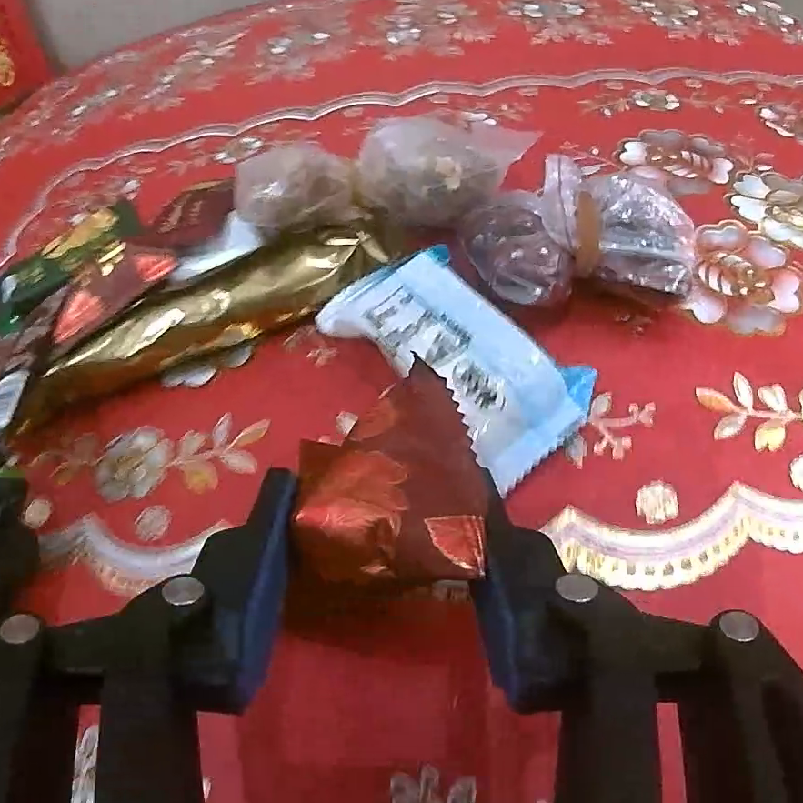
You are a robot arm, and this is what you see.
Which side edge of the frame is the white-blue snack seen at 523,405 closest to: right or left?
A: right
B: left
Answer: A
Which way should the wrist shift in the image, right or left, to go from hovering above the long gold wrapper seen at 291,277 to hovering above the white-blue snack seen at 523,405?
A: right
B: left
Answer: A
In the OpenGL convention, where the camera looks down the negative z axis, which object has the more negative z value, the red foil wrapper seen at 392,503 or the long gold wrapper seen at 291,277?
A: the red foil wrapper
B: the long gold wrapper
Answer: B
